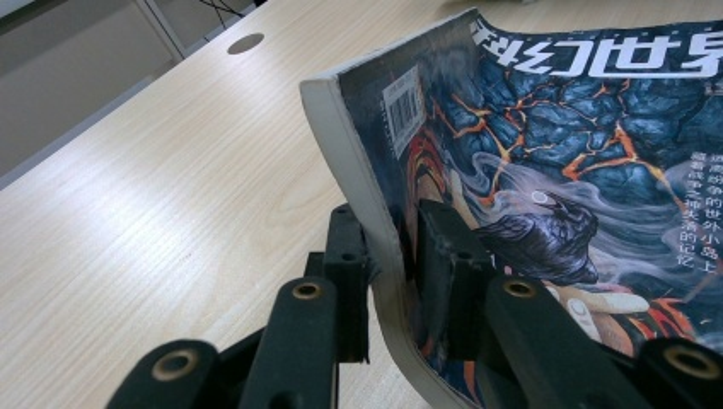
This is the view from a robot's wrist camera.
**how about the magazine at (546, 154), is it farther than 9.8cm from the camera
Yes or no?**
Yes

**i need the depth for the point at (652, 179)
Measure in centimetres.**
I'd say 17.0cm.

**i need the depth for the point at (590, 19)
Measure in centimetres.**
Approximately 27.1cm.

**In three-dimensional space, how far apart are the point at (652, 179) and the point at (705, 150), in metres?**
About 0.028m apart.

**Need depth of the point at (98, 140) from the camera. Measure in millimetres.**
389mm, roughly.

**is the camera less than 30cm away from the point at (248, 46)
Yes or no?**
No

